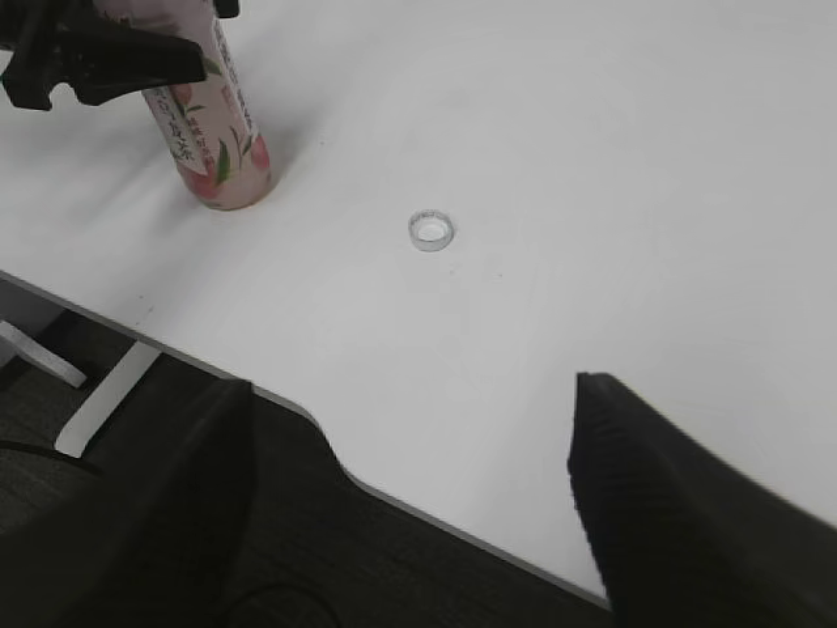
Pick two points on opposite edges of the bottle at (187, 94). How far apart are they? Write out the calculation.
True span ≈ 5.8 cm
Edge pixels: (152, 113), (235, 71)
Span in pixels = √((235 - 152)² + (113 - 71)²) = 93 px
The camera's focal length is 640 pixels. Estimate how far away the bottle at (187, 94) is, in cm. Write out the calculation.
Depth = focal length · true span / span in pixels = 640 · 5.8 / 93 = 39.9 cm
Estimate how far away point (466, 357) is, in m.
0.39
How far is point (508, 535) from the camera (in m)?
0.33
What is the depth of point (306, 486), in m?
1.09
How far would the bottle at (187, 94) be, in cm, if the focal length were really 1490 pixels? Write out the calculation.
Depth = focal length · true span / span in pixels = 1490 · 5.8 / 93 = 92.9 cm
